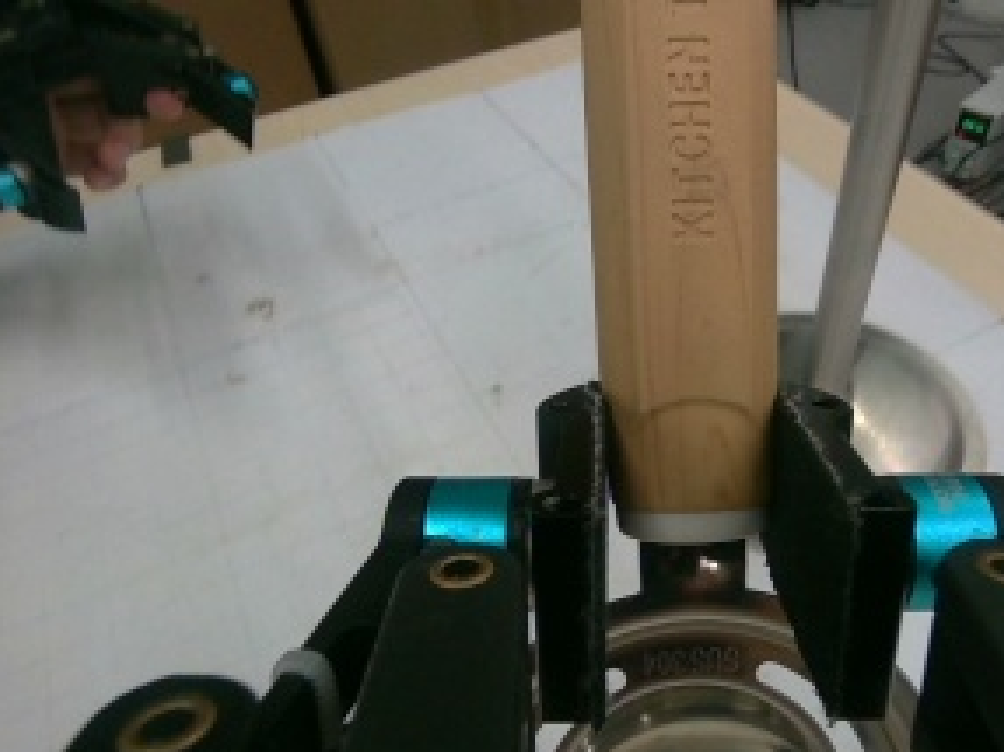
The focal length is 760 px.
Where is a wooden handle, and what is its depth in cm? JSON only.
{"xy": [676, 54], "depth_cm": 9.0}
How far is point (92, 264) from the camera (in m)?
0.461
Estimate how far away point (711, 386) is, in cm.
9.6
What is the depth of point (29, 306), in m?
0.437
